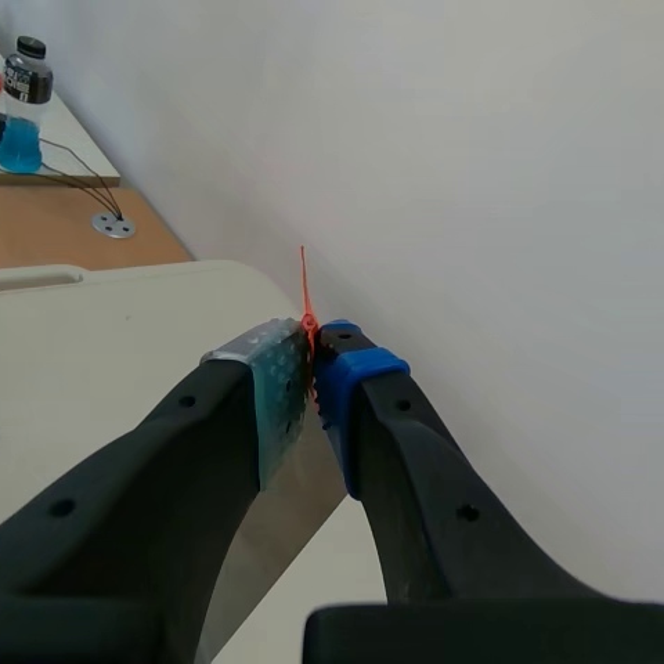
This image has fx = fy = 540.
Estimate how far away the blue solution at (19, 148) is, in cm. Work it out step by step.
Actual size ≈ 9.0 cm
Edges: (19, 118), (19, 172)
Apparent size = 172 - 118 = 54 px
Distance = focal length × actual size / apparent size = 540 × 9.0 / 54 = 90.0 cm
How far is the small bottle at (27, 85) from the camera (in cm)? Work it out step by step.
Actual size ≈ 22.4 cm
Edges: (20, 172), (31, 37)
Apparent size = √((31 - 20)² + (172 - 37)²) = 135 px
Distance = focal length × actual size / apparent size = 540 × 22.4 / 135 = 89.6 cm
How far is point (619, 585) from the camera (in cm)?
61.3
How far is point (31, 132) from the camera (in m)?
0.93
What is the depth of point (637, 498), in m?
0.58
